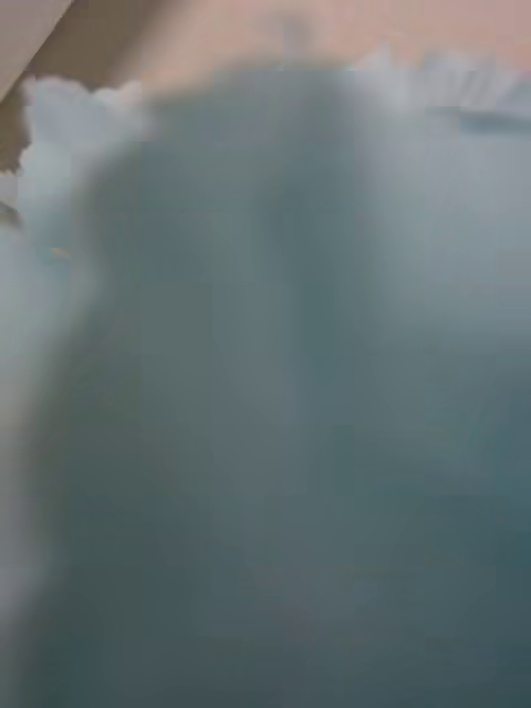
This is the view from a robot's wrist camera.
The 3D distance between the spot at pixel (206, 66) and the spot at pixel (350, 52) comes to five centimetres.
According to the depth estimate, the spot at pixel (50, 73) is fifteen centimetres from the camera.
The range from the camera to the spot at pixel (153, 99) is fourteen centimetres.
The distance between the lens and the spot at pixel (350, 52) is fourteen centimetres.
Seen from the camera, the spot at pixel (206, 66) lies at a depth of fourteen centimetres.
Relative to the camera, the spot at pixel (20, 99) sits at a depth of fourteen centimetres.
